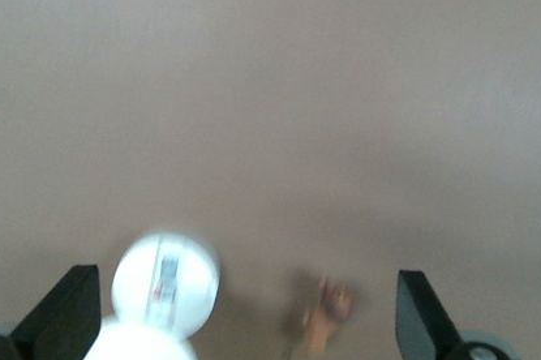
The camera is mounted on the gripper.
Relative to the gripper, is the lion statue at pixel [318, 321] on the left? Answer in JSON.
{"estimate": false}

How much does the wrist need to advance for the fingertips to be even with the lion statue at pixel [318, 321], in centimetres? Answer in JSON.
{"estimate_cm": 38.8}

